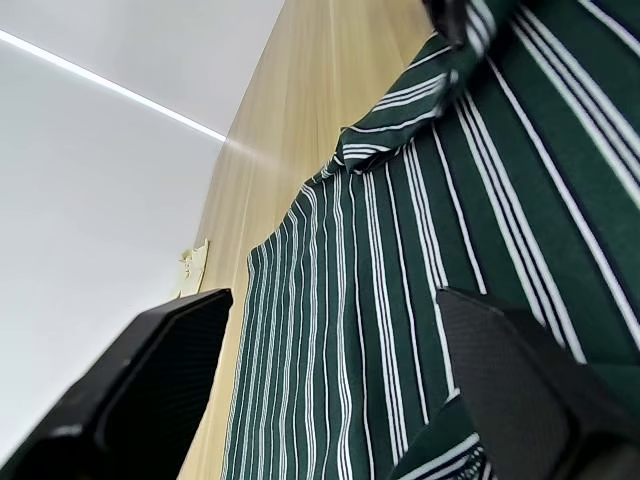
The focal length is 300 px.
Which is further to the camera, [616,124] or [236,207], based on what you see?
[236,207]

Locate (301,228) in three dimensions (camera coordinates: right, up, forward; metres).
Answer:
(-0.022, 0.031, 0.289)

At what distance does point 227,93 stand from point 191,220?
0.37m

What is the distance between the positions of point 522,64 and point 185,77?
912 mm

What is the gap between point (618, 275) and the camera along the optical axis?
0.09 metres

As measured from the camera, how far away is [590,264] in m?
0.10

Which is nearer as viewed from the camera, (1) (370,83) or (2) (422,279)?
(2) (422,279)

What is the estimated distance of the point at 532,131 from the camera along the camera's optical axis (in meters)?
0.12

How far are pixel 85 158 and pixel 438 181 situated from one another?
0.89m

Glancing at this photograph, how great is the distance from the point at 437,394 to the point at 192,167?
3.068 feet

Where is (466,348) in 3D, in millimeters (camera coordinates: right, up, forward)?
(38, -23, 81)

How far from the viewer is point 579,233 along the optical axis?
0.330 feet

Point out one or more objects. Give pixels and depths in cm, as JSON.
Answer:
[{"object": "white wall", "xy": [101, 150], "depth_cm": 76.0}]

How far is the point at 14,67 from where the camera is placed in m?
0.69

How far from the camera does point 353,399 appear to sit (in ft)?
0.55

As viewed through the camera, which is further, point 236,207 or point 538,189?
point 236,207

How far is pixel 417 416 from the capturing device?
13.2 centimetres

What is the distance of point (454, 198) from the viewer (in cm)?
14.7
